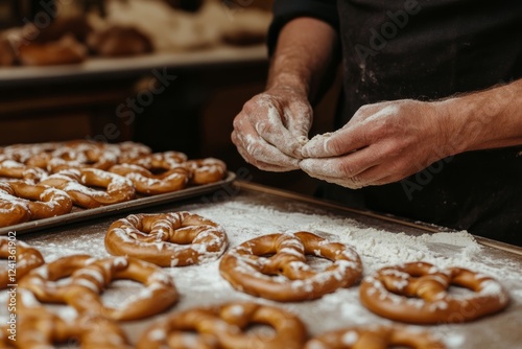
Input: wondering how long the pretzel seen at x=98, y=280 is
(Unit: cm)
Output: 13.0 centimetres or so.
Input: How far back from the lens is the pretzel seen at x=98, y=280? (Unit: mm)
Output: Depth: 859 millimetres.
